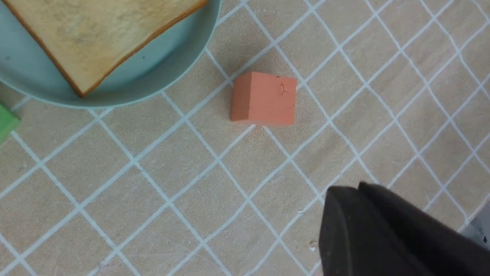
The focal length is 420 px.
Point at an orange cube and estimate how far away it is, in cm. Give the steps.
Position in the image: (263, 100)
Edge pixels: (233, 95), (295, 103)
Size in the image = sqrt((295 - 233)**2 + (103 - 95)**2) = 63 px
Physical size ~ 4.6 cm
Depth = focal length * physical size / size in the image = 420 * 4.6 / 63 = 30.7 cm
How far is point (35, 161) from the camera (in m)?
0.288
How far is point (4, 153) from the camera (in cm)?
28.3
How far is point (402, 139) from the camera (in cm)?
37.1
